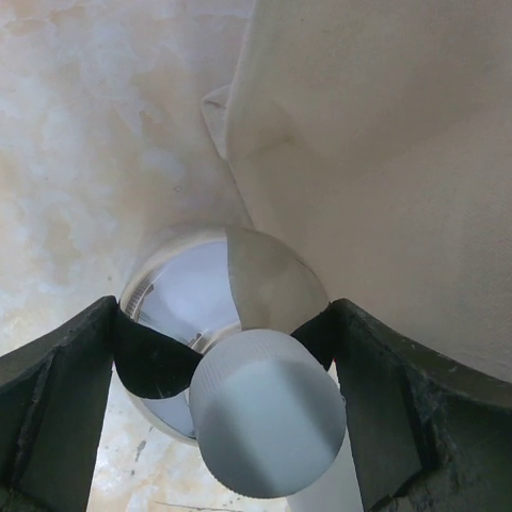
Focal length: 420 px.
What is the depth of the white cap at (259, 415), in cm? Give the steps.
Physical span ~ 3.0 cm
Edges: (197, 438), (337, 387)
Span in the image = sqrt((337 - 197)**2 + (438 - 387)**2) = 149 px
Distance = focal length * physical span / span in the image = 420 * 3.0 / 149 = 8.5 cm
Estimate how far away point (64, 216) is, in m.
0.23
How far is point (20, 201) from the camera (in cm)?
22.4
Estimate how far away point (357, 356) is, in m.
0.12
